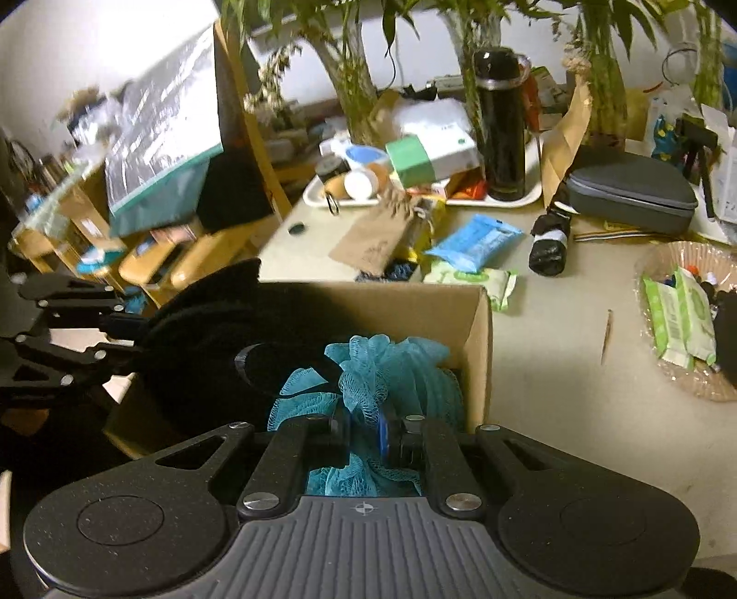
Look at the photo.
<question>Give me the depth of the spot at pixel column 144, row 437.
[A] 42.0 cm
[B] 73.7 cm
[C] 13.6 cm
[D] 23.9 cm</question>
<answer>D</answer>
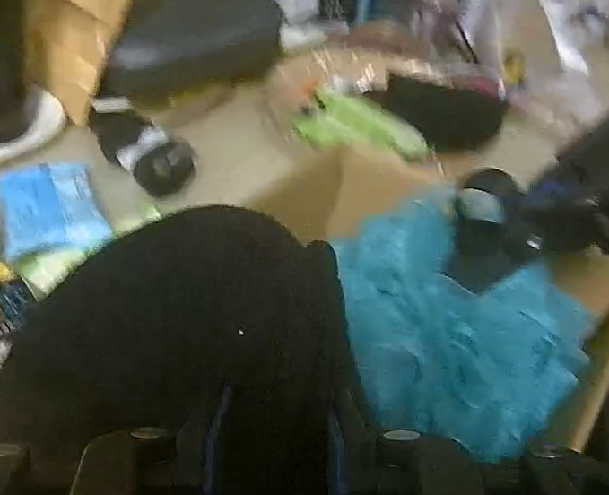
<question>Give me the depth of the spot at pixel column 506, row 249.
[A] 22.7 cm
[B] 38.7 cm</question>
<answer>A</answer>
